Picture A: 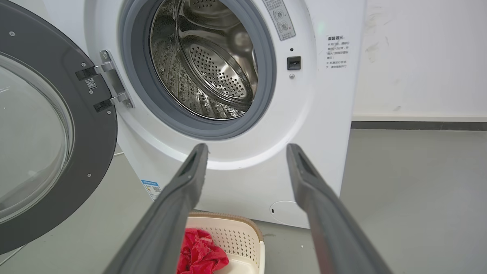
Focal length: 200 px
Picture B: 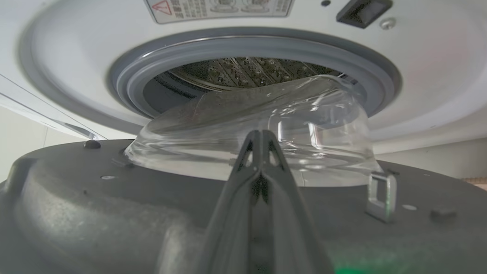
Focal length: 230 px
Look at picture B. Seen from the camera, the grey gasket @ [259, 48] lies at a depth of 17.9 centimetres.
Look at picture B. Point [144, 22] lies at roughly 15.5 centimetres from the camera.
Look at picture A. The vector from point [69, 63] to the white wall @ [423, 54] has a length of 111.5 centimetres.
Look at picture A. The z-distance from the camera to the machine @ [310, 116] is 37.2 centimetres.
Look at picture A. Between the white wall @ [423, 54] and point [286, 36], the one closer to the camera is point [286, 36].
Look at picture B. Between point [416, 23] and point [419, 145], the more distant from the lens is point [419, 145].
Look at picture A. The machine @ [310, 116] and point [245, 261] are 43.1 centimetres apart.
